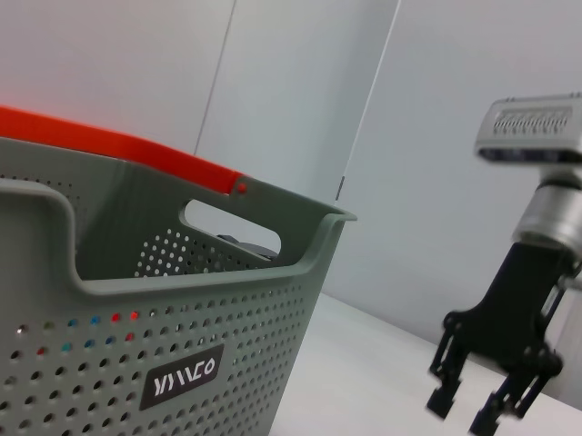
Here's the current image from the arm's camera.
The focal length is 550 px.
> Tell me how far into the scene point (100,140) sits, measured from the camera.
approx. 500 mm
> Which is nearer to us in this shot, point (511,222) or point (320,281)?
point (320,281)
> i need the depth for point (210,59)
approx. 593 mm
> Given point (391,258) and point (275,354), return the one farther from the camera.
point (391,258)
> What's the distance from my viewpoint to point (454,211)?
approx. 879 mm
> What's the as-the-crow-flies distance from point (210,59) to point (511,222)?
approx. 521 mm
